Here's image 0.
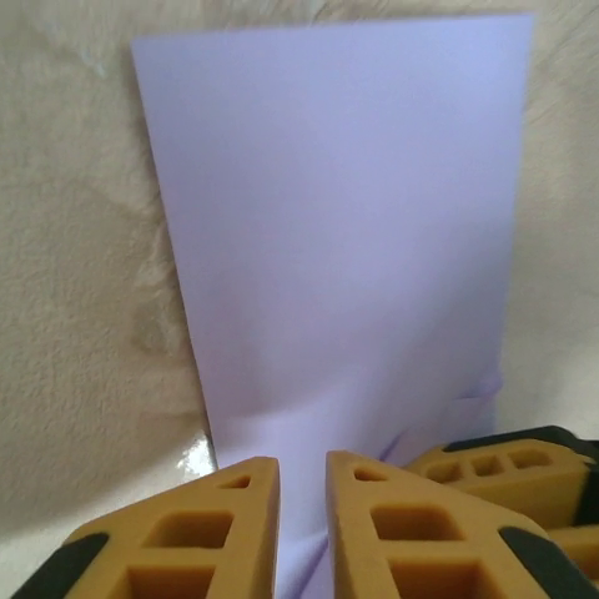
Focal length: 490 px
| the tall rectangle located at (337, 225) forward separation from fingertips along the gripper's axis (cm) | 3.0 |
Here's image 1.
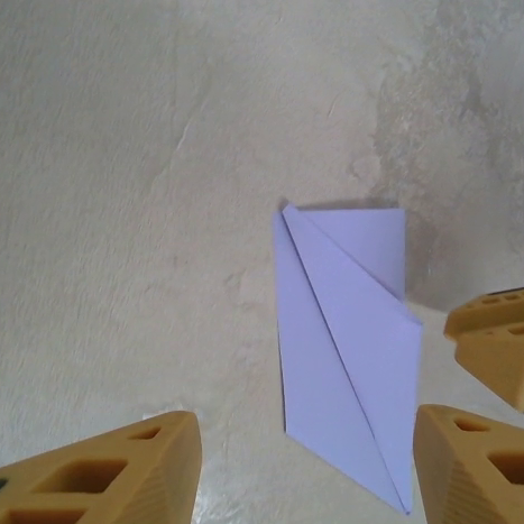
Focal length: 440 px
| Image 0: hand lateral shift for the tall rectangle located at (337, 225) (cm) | right by 0.8 |
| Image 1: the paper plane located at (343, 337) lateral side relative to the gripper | right |
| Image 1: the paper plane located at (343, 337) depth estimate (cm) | 23.1 |
